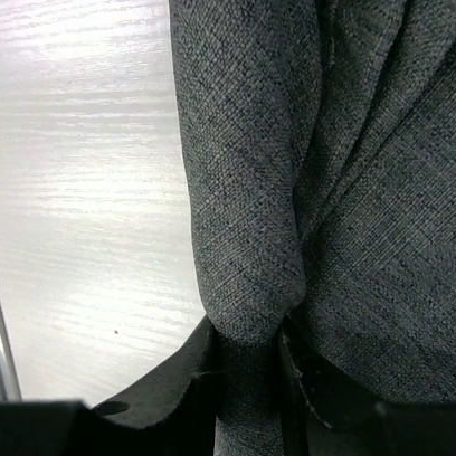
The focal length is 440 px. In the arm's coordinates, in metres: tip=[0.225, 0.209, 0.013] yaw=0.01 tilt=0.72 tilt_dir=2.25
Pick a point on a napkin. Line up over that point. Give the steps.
Napkin: at (434, 200)
Where the gripper would land: (259, 319)
Error right in the image ≈ 0.053 m
Error up in the image ≈ 0.047 m
Image right, in the arm's axes = (cos(yaw), sin(yaw)) = (cos(0.01), sin(0.01)) = (1.000, 0.010)
Image up, in the arm's axes = (-sin(yaw), cos(yaw)) = (-0.010, 1.000)
Move = error right × image right + error up × image up = 0.053 × (1.000, 0.010) + 0.047 × (-0.010, 1.000) = (0.053, 0.048) m
New position = tip + move = (0.225, 0.209) + (0.053, 0.048) = (0.278, 0.257) m
Distance to move = √(0.053² + 0.048²) = 0.072 m
Already lined up (within 0.02 m)? 0.072 ≥ 0.02, so no
